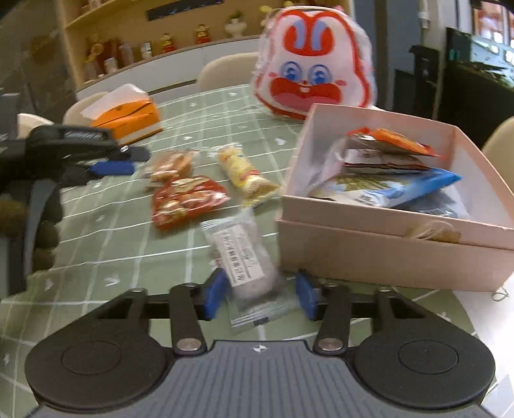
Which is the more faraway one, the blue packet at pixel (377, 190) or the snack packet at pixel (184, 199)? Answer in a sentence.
The snack packet is further away.
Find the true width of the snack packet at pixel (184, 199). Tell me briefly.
The snack packet at pixel (184, 199): about 2.9 inches.
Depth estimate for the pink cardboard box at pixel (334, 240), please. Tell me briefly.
Around 5.3 inches.
